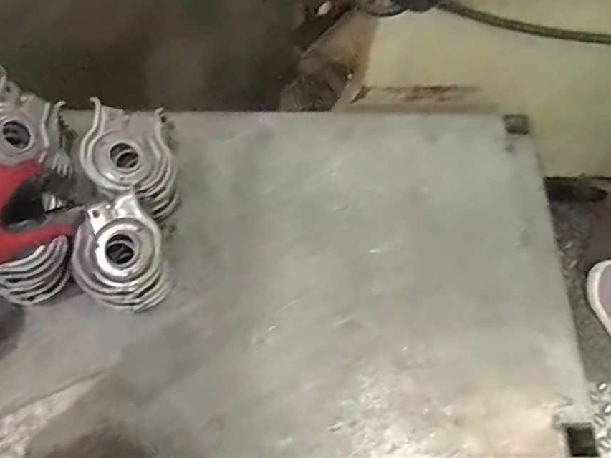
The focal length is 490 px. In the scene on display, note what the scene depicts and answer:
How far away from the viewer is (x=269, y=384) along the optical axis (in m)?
0.615

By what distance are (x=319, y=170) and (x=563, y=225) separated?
794mm

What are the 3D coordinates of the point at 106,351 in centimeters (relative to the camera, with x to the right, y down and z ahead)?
(-25.9, 16.0, 63.0)

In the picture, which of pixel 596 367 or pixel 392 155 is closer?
pixel 392 155

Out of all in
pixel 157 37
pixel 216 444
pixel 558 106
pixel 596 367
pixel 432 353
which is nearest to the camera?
pixel 216 444

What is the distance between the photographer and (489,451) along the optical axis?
602mm

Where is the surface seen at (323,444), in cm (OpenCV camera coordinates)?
(2.2, 26.4, 59.9)

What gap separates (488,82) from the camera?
808 mm

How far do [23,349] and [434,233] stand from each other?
573 mm

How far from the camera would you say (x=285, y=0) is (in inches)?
67.63

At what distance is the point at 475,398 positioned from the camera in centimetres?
62.7

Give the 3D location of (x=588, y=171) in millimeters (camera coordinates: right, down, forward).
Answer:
(626, -128, 1094)

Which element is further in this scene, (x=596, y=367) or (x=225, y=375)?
(x=596, y=367)

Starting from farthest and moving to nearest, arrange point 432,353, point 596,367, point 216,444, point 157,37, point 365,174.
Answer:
1. point 157,37
2. point 596,367
3. point 365,174
4. point 432,353
5. point 216,444

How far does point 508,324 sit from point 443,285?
0.097m

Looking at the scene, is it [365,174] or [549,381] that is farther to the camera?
[365,174]

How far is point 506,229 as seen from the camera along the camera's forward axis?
69.1cm

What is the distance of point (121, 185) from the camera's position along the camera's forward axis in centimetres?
63.9

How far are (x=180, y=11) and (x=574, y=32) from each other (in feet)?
4.901

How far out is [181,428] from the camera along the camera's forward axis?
59.2 cm

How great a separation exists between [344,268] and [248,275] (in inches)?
5.27

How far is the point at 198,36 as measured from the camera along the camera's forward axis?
1.829 meters

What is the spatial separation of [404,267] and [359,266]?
0.203ft
